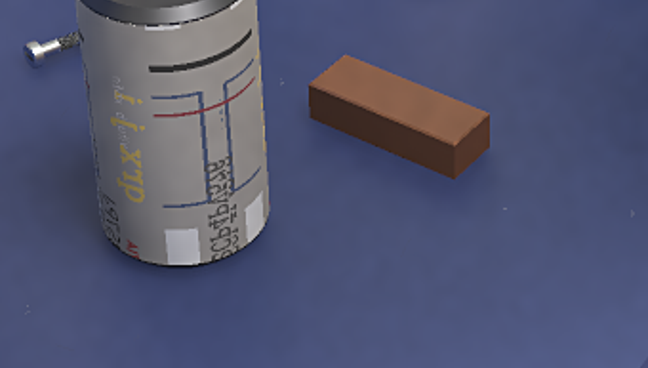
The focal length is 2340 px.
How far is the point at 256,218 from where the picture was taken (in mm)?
910

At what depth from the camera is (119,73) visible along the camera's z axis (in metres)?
0.850

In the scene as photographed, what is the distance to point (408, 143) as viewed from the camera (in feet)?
3.112

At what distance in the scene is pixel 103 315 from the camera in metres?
0.889

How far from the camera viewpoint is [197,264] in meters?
0.903
